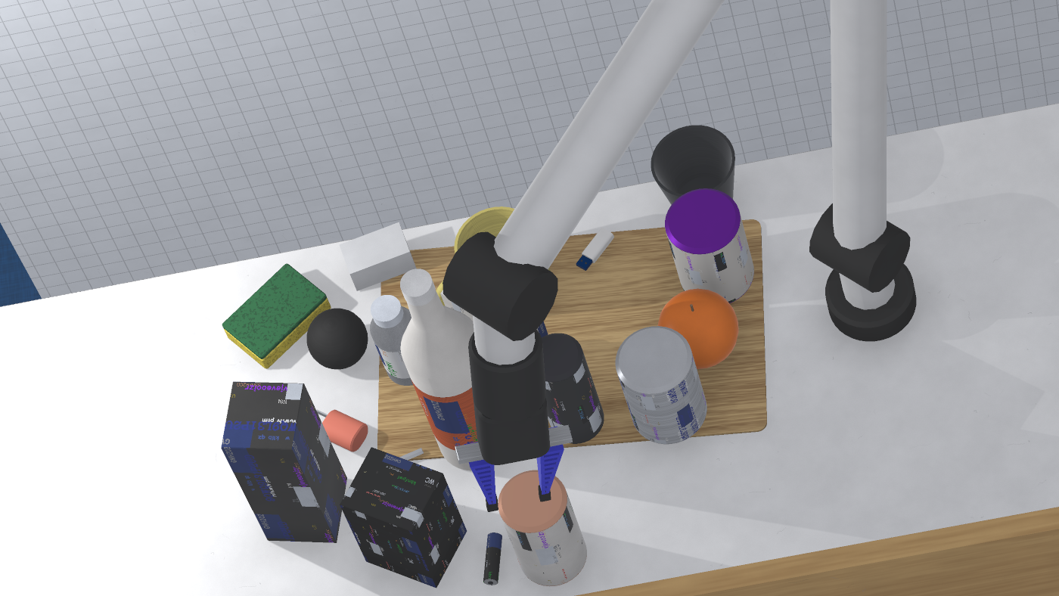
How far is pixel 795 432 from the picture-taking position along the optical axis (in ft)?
13.571

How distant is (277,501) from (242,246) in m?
0.881

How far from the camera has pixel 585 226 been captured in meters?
4.296

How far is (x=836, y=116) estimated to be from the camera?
392.6 cm

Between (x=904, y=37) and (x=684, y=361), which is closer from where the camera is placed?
(x=684, y=361)

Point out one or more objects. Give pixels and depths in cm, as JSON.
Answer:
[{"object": "block", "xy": [377, 256], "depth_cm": 427.7}]

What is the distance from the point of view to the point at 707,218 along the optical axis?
4.142 m

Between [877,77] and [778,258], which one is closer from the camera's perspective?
[877,77]

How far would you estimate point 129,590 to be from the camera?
164.51 inches

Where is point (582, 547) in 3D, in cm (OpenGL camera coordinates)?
(5.0, -23.8, -408.2)

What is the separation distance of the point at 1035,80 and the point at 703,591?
1449 mm

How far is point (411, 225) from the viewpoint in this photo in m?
4.939

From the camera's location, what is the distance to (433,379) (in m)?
4.018

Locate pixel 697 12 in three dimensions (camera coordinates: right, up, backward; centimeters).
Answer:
(14.0, 23.7, -355.2)

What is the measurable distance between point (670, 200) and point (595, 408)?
0.236 metres

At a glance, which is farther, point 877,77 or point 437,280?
point 437,280

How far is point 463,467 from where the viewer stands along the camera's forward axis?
4.172m

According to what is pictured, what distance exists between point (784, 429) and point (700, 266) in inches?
6.99
